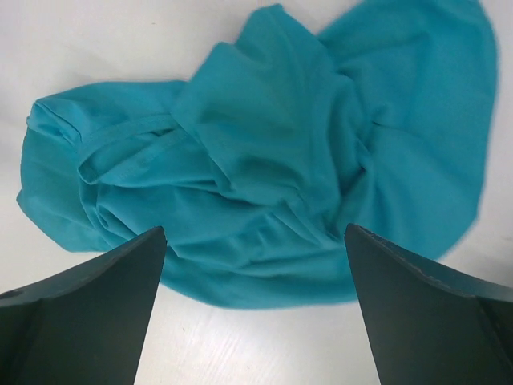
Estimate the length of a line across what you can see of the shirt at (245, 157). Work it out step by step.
Physical size ≈ 45.5 cm
Endpoints: (21, 170), (487, 145)
Size in pixels = √((487 − 21)² + (170 − 145)²) = 467 px
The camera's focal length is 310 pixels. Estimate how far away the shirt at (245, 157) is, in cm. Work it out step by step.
Distance = focal length × physical size / size in pixels = 310 × 45.5 / 467 = 30.2 cm
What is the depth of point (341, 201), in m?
0.29
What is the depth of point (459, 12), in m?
0.26
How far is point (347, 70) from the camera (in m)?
0.28
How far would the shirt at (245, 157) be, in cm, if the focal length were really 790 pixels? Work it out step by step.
Distance = focal length × physical size / size in pixels = 790 × 45.5 / 467 = 77.0 cm
